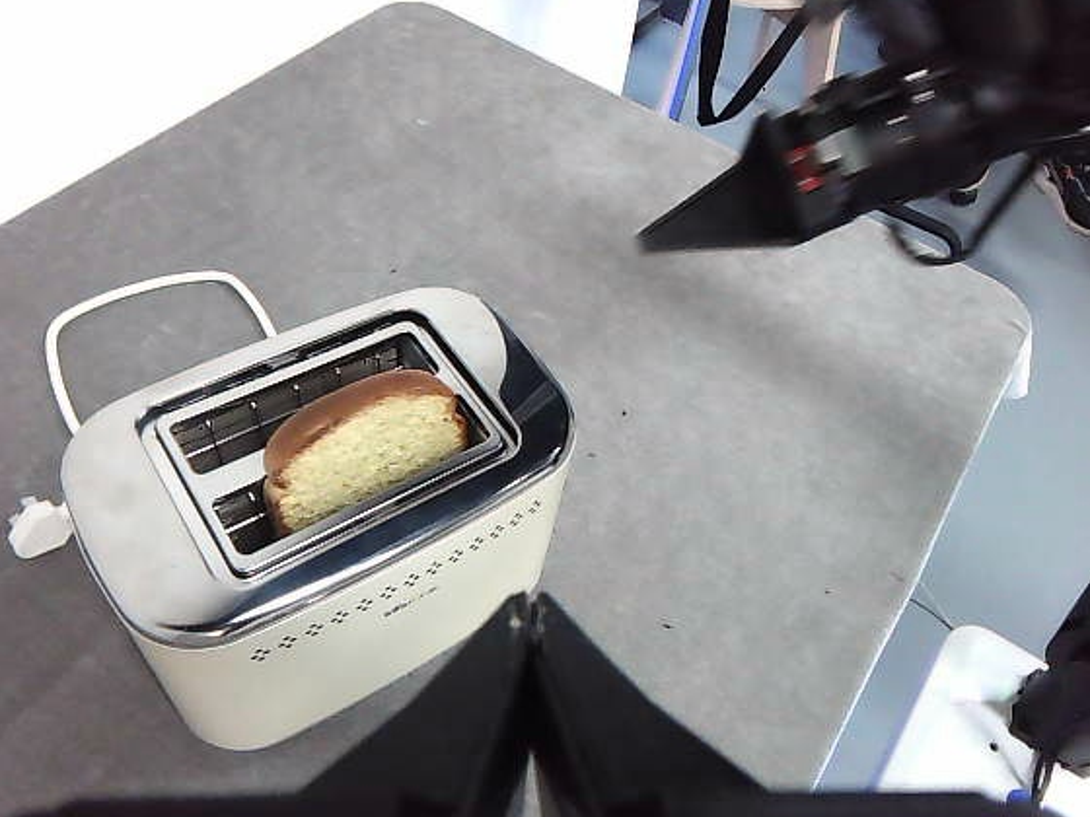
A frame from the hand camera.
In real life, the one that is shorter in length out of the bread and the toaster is the bread.
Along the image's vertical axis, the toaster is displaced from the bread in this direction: down.
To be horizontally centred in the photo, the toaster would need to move right.
